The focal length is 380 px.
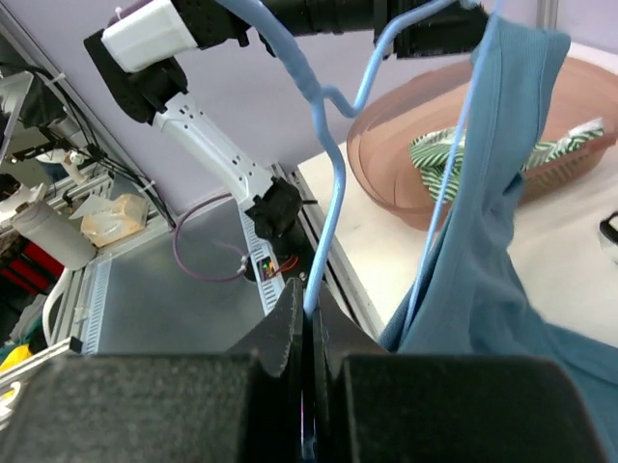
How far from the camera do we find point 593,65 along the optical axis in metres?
0.60

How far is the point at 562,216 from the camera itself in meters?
0.57

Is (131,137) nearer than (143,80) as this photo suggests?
No

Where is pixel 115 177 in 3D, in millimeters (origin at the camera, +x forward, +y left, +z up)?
(1139, 599, 175)

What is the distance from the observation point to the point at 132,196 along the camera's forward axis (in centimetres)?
94.8

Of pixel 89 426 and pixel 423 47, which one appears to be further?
pixel 423 47

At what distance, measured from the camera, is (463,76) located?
0.75 m

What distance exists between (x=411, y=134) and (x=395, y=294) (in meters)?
0.39

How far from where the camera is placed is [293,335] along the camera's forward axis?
88 millimetres

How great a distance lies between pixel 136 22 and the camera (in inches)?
16.03

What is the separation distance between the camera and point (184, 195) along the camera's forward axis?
90.7 cm

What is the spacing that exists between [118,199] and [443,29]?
0.86 metres

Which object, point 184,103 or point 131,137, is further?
point 131,137

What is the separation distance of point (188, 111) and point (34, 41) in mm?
344

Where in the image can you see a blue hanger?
(339, 183)

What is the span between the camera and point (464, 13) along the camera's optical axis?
0.29 meters

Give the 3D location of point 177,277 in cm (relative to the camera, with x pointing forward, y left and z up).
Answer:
(77.6, 27.9, -8.6)

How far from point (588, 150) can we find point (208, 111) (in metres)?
0.68
